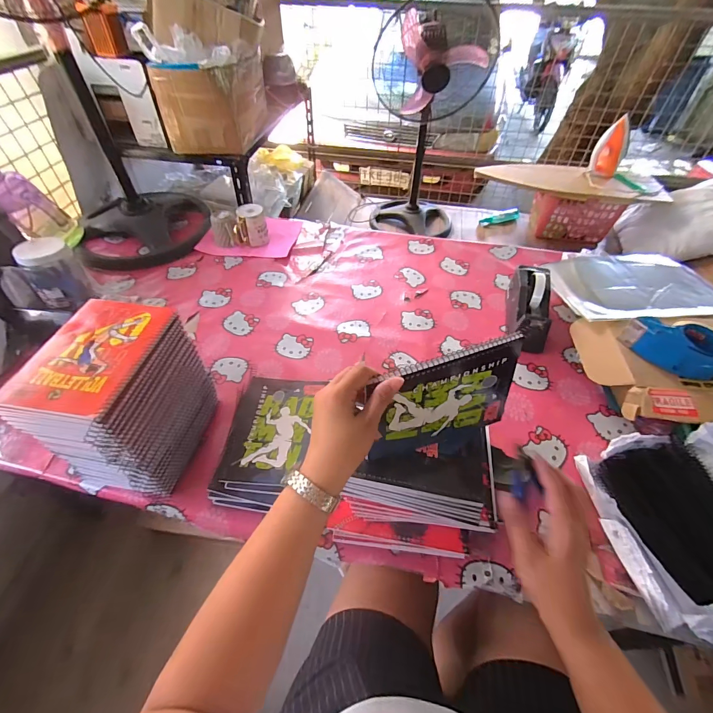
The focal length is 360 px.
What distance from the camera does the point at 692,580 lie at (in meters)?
0.477

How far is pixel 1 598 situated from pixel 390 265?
4.503 ft

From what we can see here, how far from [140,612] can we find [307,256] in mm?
1144

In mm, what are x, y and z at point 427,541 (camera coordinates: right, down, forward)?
(99, 258, 497)

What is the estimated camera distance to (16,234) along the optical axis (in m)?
0.866

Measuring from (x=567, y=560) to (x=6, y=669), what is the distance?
1401mm

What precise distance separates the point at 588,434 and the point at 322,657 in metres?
0.575

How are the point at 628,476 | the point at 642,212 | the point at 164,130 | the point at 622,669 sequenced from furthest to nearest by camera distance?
the point at 642,212
the point at 164,130
the point at 628,476
the point at 622,669

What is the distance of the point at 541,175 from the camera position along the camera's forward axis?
5.445 feet

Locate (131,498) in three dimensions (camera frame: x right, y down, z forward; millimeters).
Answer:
(-378, 238, 599)

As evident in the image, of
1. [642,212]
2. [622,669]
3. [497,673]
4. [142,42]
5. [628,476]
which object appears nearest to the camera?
[622,669]

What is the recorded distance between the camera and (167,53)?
0.933m

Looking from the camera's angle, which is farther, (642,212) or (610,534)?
(642,212)

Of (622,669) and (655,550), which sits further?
(655,550)

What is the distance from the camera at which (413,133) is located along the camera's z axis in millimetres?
1729

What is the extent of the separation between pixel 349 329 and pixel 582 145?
64.64 inches

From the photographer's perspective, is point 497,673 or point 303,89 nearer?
point 497,673

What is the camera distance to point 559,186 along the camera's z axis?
165.3 centimetres

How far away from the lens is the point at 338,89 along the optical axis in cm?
165.7

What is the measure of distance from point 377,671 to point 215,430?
43.5 centimetres

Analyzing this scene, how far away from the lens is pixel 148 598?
105.7 centimetres

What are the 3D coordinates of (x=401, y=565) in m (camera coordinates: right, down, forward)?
(0.066, 0.307, 0.524)

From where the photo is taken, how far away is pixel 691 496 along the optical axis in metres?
0.518
